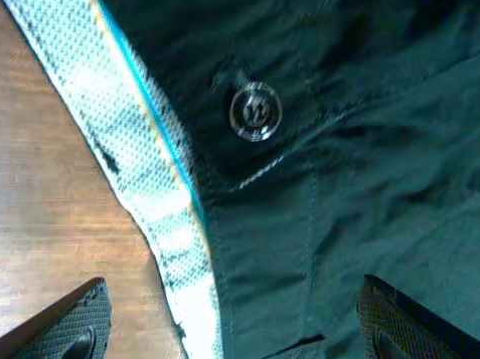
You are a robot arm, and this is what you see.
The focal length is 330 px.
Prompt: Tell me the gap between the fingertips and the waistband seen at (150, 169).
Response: ~4.6 cm

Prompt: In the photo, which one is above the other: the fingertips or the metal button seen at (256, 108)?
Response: the metal button seen at (256, 108)

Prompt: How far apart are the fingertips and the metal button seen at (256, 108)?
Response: ~5.6 cm

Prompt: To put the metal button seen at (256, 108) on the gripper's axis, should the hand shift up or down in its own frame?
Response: up

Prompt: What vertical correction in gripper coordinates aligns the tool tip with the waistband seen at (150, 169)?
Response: up by 2.9 cm

